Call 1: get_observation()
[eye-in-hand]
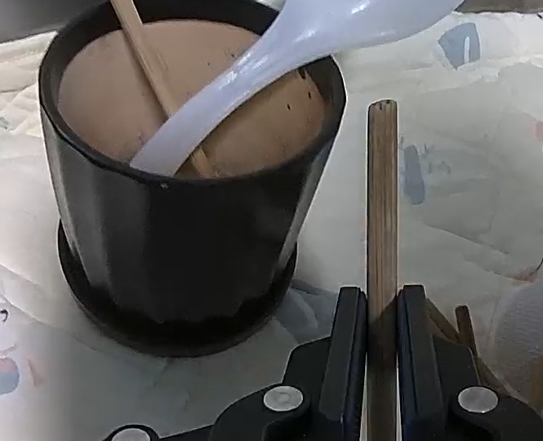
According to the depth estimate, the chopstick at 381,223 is twelve centimetres from the camera.
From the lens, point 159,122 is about nineteen centimetres away.
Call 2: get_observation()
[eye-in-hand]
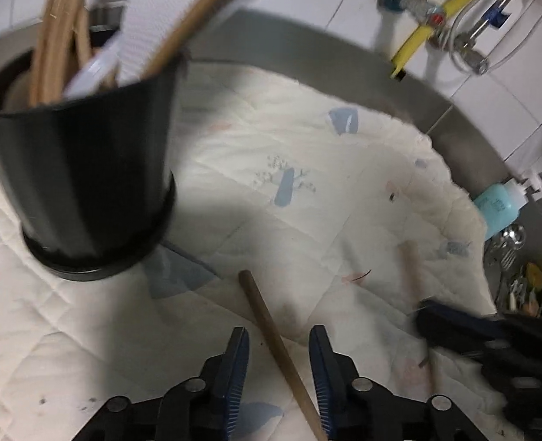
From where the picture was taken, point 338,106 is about twenty-nine centimetres away.
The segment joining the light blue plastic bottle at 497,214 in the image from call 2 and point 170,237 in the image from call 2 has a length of forty-three centimetres.
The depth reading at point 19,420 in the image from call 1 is eighteen centimetres.
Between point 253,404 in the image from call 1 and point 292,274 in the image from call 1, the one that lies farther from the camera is point 292,274 in the image from call 1.
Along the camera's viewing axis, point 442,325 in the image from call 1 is twenty-four centimetres out.
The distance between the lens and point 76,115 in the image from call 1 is seventeen centimetres.
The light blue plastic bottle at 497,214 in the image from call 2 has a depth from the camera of thirty centimetres.
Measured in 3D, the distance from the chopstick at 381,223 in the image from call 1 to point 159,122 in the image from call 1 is ten centimetres.
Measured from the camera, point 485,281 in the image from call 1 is twenty-six centimetres away.
